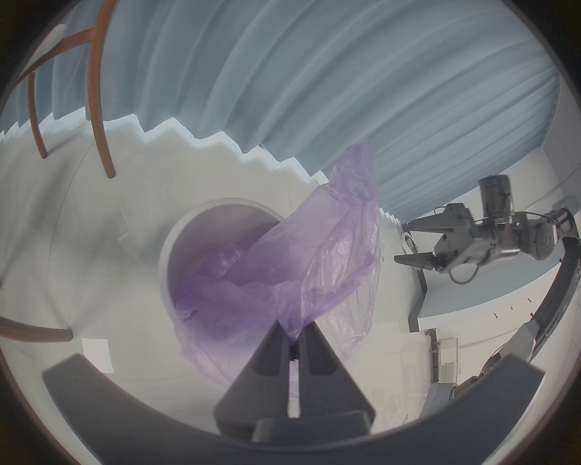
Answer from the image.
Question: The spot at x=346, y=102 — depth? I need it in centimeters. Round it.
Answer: 53cm

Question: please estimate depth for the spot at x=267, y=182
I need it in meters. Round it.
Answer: 0.66m

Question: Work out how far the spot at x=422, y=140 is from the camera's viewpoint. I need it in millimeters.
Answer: 666mm

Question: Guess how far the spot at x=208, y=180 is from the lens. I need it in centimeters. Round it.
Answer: 48cm

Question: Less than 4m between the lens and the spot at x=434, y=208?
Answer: yes

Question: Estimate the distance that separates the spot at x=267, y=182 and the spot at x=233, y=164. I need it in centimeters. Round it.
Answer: 16cm

